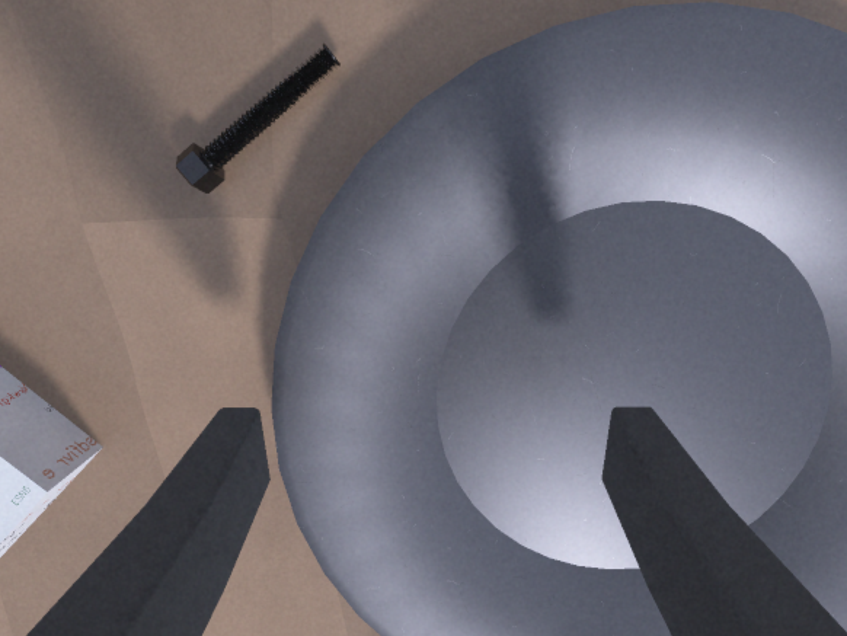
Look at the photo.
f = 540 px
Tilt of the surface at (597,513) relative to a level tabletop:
0°
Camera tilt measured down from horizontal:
75°
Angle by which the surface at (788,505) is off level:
24°
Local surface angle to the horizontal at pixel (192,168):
0°
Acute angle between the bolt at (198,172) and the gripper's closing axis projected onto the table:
38°
